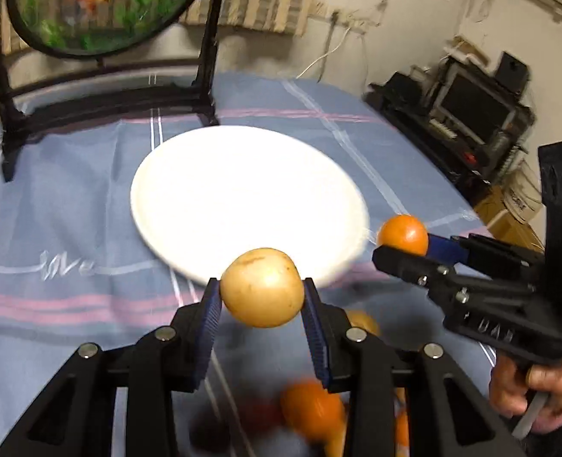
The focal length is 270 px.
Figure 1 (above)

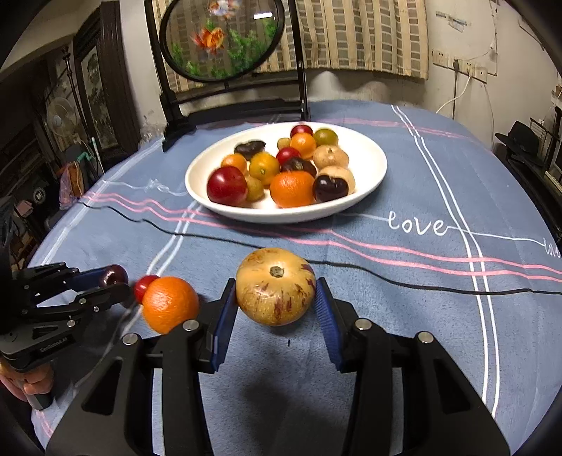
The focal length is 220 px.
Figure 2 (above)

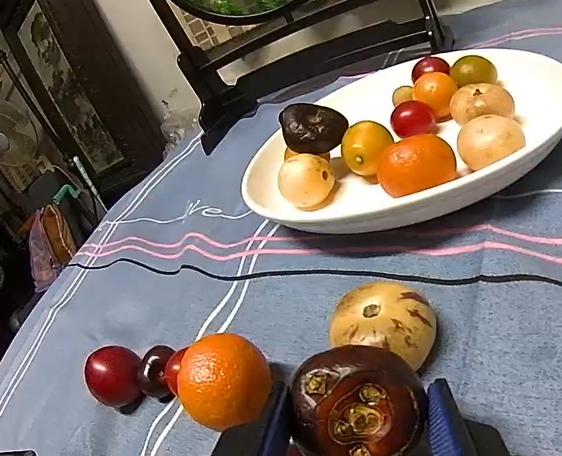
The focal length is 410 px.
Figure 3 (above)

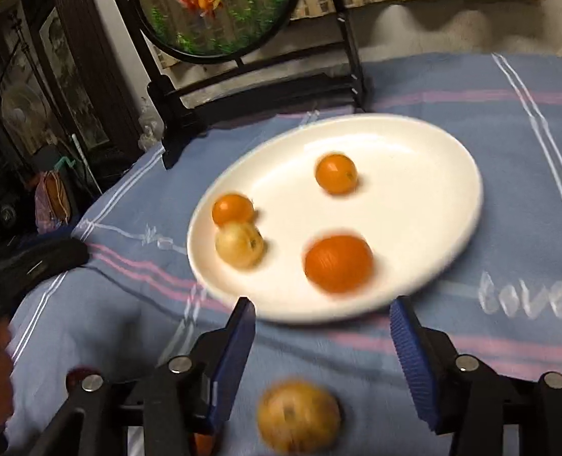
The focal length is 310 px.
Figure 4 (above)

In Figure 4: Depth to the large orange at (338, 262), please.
187 mm
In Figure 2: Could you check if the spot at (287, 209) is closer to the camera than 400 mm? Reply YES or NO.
YES
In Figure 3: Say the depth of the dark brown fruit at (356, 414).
104 mm
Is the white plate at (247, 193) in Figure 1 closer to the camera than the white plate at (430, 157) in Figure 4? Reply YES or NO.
NO
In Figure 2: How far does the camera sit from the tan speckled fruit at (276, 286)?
105 mm
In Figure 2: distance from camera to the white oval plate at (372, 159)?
244 mm
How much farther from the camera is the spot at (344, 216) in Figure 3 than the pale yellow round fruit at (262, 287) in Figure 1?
101 mm
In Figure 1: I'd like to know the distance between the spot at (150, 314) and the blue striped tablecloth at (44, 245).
135 mm
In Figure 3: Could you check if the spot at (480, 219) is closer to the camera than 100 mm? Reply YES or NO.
NO
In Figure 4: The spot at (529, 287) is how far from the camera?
150 mm
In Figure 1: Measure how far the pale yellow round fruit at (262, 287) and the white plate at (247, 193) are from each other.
220 mm
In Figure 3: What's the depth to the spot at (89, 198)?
1945 mm
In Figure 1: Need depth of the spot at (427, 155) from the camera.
1004 mm
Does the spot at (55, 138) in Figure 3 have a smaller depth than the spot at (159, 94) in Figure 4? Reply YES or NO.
NO
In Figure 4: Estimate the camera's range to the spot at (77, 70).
1214 mm
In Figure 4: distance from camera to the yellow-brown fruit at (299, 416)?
138 mm
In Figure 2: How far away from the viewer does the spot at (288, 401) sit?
102 mm
